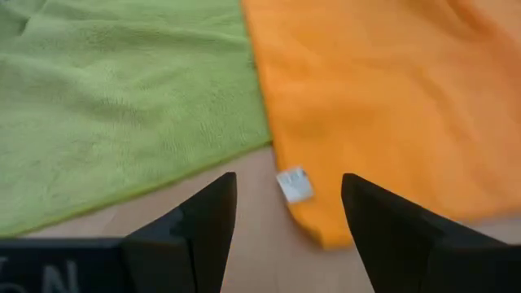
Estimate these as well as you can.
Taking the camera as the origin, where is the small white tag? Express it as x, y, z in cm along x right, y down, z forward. (2.0, 2.1, 17.6)
